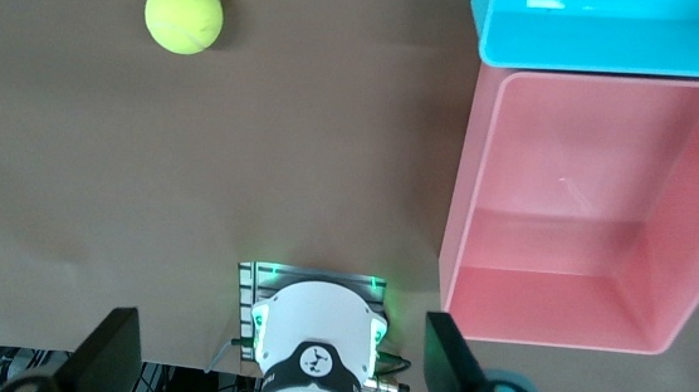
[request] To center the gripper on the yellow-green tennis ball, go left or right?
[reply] left
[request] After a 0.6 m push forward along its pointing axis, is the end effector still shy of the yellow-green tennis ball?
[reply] no
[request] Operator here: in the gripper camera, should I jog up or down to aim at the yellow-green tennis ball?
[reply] up
